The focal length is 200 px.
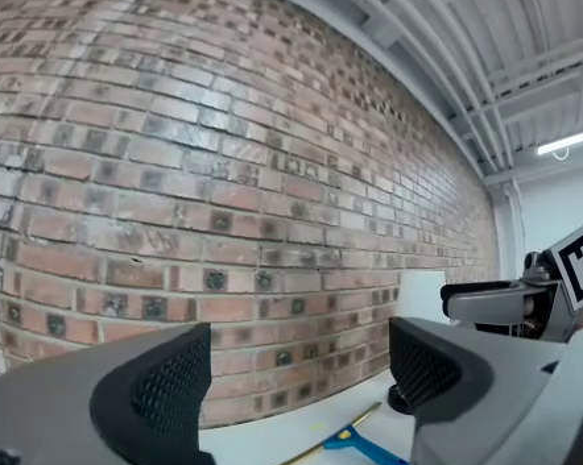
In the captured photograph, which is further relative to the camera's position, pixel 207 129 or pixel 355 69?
pixel 355 69

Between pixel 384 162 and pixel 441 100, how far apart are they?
168.1 cm

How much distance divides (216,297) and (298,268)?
0.202 meters

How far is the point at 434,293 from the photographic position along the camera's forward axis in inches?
16.36

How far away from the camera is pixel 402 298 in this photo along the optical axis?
456 mm

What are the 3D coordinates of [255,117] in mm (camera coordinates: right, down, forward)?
(-98, -299, 474)

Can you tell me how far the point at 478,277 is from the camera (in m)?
1.410

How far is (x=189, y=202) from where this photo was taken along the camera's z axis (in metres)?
0.382

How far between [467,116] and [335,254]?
201.4 centimetres

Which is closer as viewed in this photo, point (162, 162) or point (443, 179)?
point (162, 162)

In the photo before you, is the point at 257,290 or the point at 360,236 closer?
the point at 257,290

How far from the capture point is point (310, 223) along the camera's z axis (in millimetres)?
523

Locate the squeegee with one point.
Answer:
[342, 440]

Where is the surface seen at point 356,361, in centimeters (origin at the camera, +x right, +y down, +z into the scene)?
(20.0, 41.3, 54.9)

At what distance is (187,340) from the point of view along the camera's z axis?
0.068m

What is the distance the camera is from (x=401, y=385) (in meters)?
0.067

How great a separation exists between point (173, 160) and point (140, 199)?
4.12 inches

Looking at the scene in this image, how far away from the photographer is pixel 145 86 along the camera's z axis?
1.119 feet
